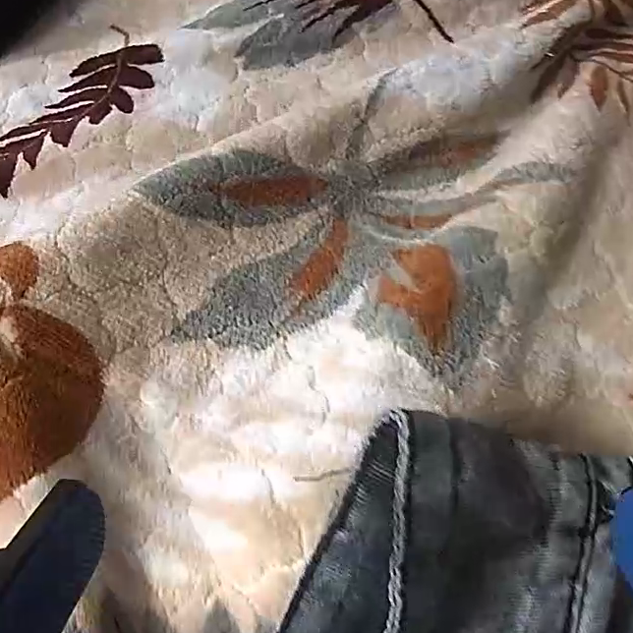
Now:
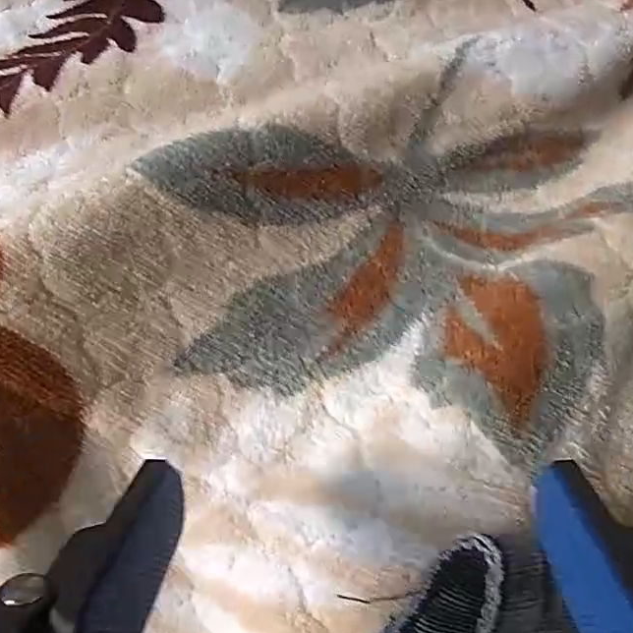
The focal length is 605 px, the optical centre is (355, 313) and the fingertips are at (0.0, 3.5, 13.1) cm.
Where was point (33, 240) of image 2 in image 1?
[61, 246]
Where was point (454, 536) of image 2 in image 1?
[378, 418]
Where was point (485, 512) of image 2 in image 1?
[408, 406]
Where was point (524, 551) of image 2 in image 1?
[430, 417]
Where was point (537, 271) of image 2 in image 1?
[450, 235]
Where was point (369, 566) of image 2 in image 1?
[322, 459]
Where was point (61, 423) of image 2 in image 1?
[85, 382]
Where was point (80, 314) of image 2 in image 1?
[98, 299]
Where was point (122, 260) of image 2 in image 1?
[129, 258]
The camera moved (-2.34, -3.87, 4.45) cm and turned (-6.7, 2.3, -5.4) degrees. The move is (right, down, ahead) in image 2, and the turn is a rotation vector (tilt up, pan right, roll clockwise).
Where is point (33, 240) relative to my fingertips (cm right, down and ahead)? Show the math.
Match in image 1: (61, 246)
Lens distortion: large, but it mostly cancels out here
With the camera's turn undone = (61, 246) rotated by (6.7, -2.3, 5.4) degrees = (35, 141)
Disparity in y = 141 - 240 = -99 px
Pixels from centre = 141 - 313 = -172 px
Depth = (focal length * move down - pixels from centre * move ahead) / disparity = (605 * (-3.87) - (-172) * 4.45) / (-99) = (-2341.35 - (-765.4)) / (-99) = -1575.95 / (-99) = 15.9 cm
Right of the camera ≈ -9.4 cm
Down from the camera ≈ -2.2 cm
Offset = (right, down, depth) - fingertips = (-9.4, -2.2, 15.9) - (0.0, 3.5, 13.1) = (-9.4, -5.7, 2.8) cm
Between the fingers? no
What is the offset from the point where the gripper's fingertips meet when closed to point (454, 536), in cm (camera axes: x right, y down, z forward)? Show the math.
Match in image 1: (378, 418)
Lens distortion: large, but it mostly cancels out here
With the camera's turn undone = (378, 418) rotated by (6.7, -2.3, 5.4) degrees = (347, 347)
Disparity in y = 347 - 536 = -189 px
Pixels from centre = 347 - 313 = 34 px
Depth = (focal length * move down - pixels from centre * move ahead) / disparity = (605 * (-3.87) - 34 * 4.45) / (-189) = (-2341.35 - 151.3) / (-189) = -2492.65 / (-189) = 13.2 cm
Right of the camera ≈ 2.3 cm
Down from the camera ≈ 5.1 cm
Offset = (right, down, depth) - fingertips = (2.3, 5.1, 13.2) - (0.0, 3.5, 13.1) = (2.3, 1.6, 0.1) cm
Between the fingers? maybe
